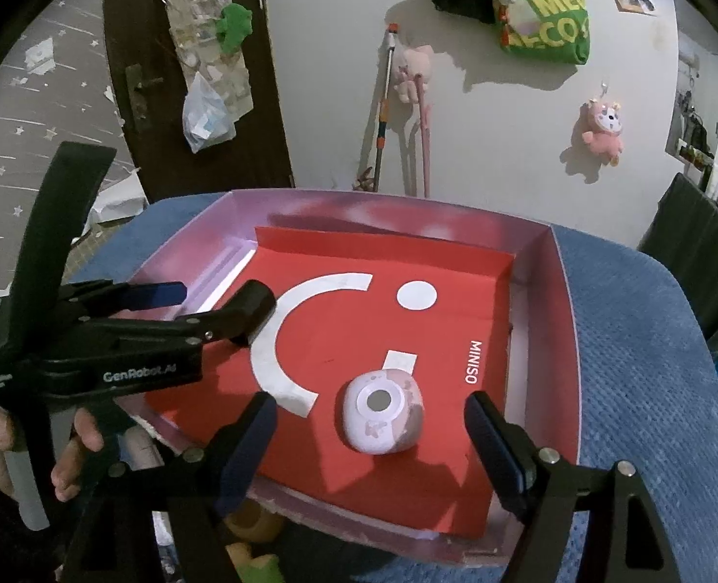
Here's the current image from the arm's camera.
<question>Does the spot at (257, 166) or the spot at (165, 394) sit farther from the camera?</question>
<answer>spot at (257, 166)</answer>
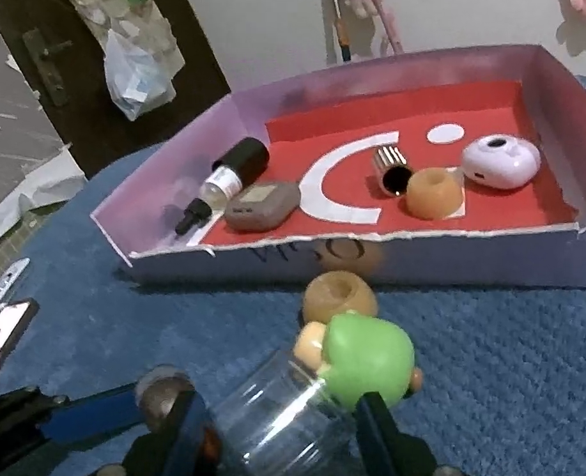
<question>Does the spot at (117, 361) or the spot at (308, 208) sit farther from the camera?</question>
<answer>spot at (308, 208)</answer>
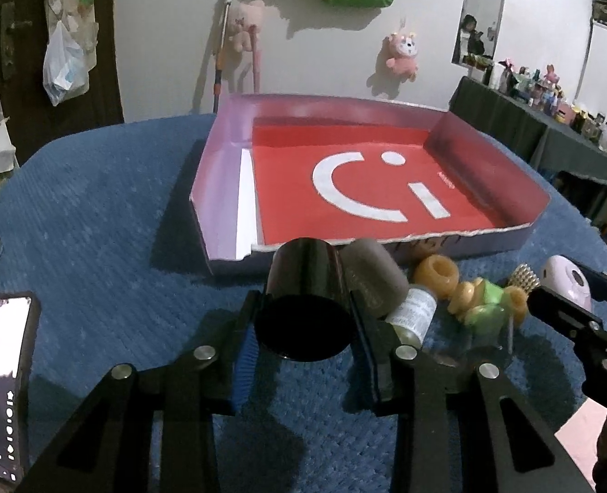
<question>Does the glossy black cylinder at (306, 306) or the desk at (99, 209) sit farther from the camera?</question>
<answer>desk</answer>
